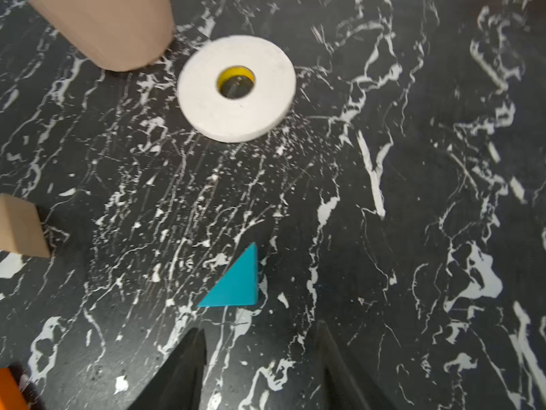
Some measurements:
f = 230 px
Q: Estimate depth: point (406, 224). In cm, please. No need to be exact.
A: 20 cm.
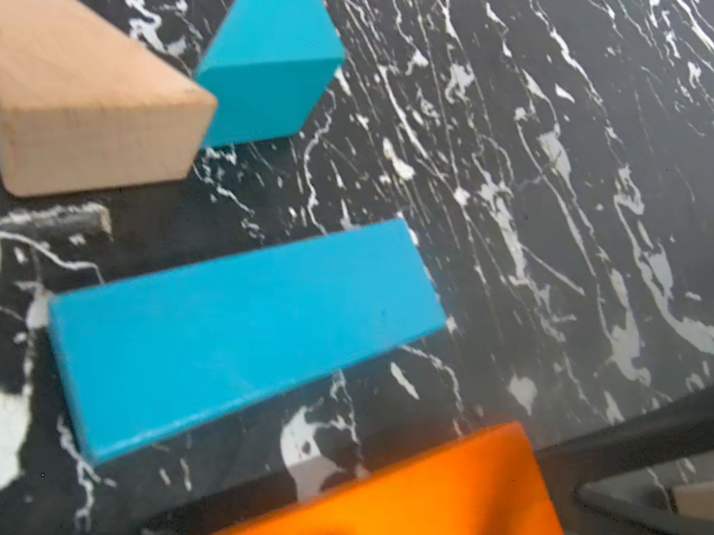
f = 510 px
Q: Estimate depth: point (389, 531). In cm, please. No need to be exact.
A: 10 cm.
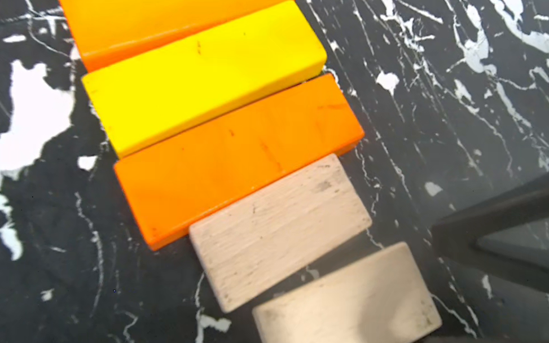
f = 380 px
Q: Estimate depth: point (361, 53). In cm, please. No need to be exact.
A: 18 cm.
